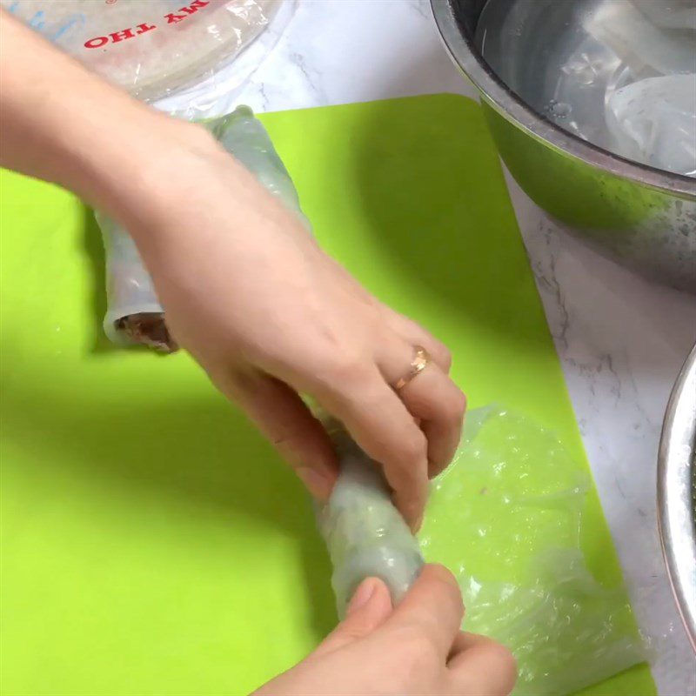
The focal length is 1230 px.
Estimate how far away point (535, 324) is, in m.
0.57
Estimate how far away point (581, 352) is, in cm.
56.6
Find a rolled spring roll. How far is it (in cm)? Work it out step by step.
Position in the image: (128, 263)
Endpoints: (105, 332), (265, 130)
Apparent size = √((265 - 105)² + (332 - 130)²) = 258 px
Physical size ≈ 12.0 cm
Depth = focal length · physical size / apparent size = 1230 · 12.0 / 258 = 57.2 cm
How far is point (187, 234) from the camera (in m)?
0.41
